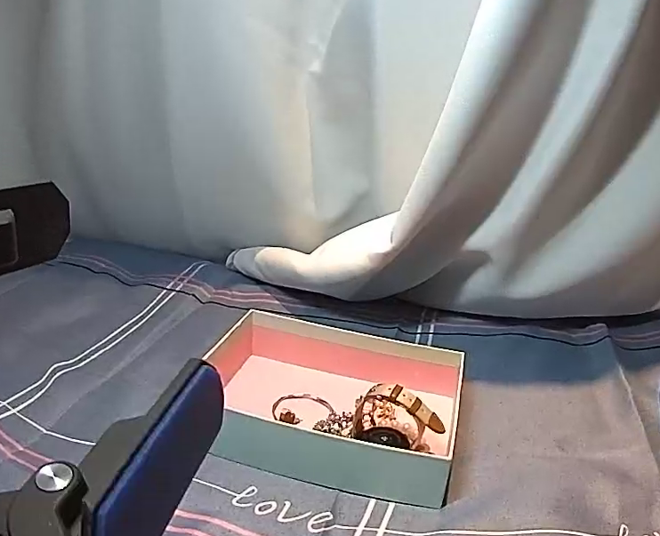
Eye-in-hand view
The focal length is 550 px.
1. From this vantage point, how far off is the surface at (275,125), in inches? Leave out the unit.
23.6
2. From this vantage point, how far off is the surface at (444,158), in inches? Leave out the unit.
16.7
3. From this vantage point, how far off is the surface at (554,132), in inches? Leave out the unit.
16.8
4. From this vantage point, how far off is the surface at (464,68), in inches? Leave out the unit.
15.3
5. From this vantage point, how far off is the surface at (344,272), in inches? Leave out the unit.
20.9
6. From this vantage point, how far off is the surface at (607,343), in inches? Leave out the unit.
20.8
